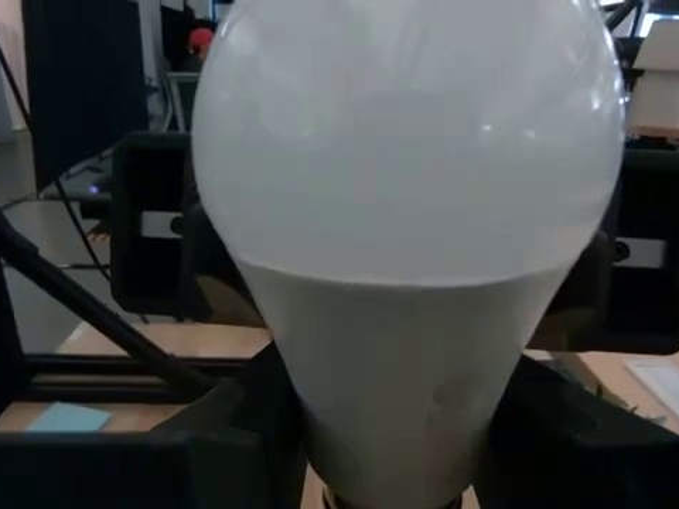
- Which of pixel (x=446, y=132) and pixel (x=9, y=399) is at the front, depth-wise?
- pixel (x=446, y=132)
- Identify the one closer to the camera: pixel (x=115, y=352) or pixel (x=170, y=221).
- pixel (x=170, y=221)
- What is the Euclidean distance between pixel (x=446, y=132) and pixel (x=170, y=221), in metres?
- roughly 0.122 m
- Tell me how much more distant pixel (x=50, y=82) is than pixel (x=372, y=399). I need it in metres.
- roughly 2.918 m
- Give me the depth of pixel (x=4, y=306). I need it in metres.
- roughly 0.514 m
